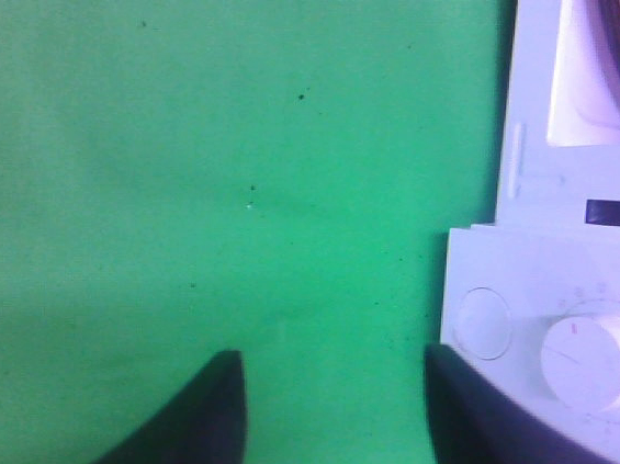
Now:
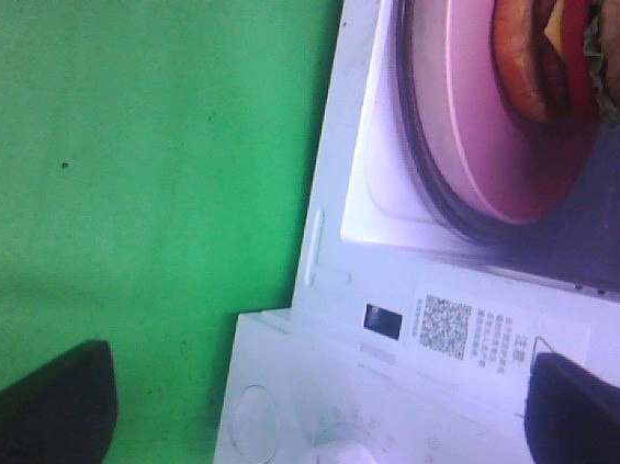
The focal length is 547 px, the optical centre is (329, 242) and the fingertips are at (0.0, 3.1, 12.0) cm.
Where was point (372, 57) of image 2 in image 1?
out of view
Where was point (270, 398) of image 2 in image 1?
[497, 296]
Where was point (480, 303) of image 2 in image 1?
out of view
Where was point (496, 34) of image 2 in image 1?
out of view
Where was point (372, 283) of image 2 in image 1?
[590, 179]
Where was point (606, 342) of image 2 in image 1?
out of view
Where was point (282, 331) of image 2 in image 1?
[501, 233]
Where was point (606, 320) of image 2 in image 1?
out of view
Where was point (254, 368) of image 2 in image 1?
[473, 273]
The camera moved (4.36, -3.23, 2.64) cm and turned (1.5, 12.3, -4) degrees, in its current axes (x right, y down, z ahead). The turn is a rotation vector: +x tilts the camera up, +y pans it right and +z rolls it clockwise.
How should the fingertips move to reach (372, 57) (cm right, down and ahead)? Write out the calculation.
Match in image 1: out of view, so can't triangulate
Estimated depth ≈ 23.8 cm
Right of the camera = (x − centre x) × depth ÷ focal length = (372 − 329) × 23.8 ÷ 547 = 1.9 cm
Down from the camera = (y − centre y) × depth ÷ focal length = (57 − 242) × 23.8 ÷ 547 = -8.0 cm
Offset = (right, down, depth) − fingertips = (1.9, -8.0, 23.8) − (0.0, 3.1, 12.0) = (1.9, -11.1, 11.8) cm
Is that point where the fingertips would close? no
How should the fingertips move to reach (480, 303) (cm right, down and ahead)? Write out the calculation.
Match in image 1: out of view, so can't triangulate
Estimated depth ≈ 18.4 cm
Right of the camera = (x − centre x) × depth ÷ focal length = (480 − 329) × 18.4 ÷ 547 = 5.1 cm
Down from the camera = (y − centre y) × depth ÷ focal length = (303 − 242) × 18.4 ÷ 547 = 2.1 cm
Offset = (right, down, depth) − fingertips = (5.1, 2.1, 18.4) − (0.0, 3.1, 12.0) = (5.1, -1.0, 6.4) cm
Is that point where the fingertips would close? no
